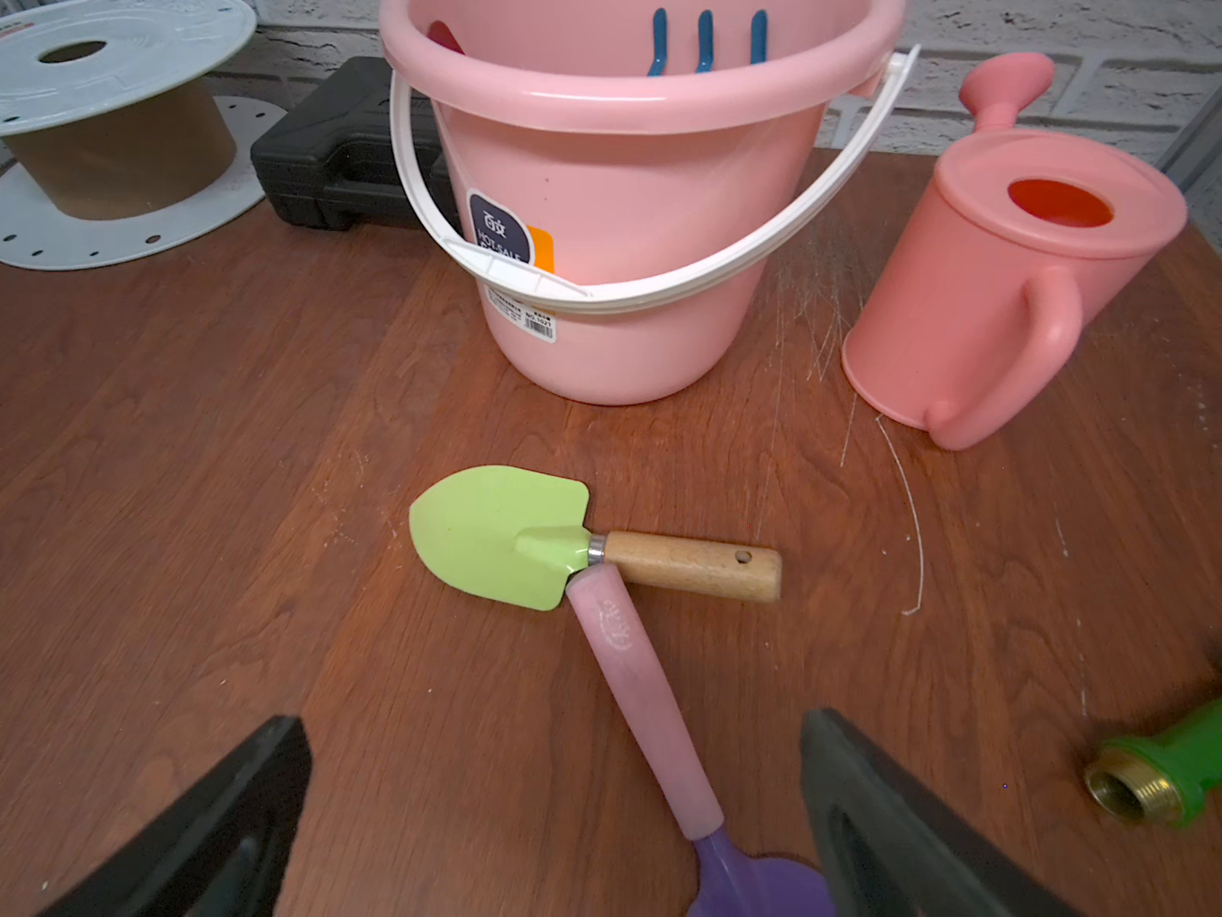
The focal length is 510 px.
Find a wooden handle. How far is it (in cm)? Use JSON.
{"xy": [735, 571], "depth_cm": 22.8}
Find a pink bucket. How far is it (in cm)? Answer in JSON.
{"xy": [622, 176], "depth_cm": 18.4}
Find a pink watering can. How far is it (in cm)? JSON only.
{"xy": [948, 364], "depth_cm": 26.3}
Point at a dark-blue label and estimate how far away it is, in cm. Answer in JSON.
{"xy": [500, 234], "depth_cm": 22.6}
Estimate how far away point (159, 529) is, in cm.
29.5
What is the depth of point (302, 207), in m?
0.42
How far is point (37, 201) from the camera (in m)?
0.49
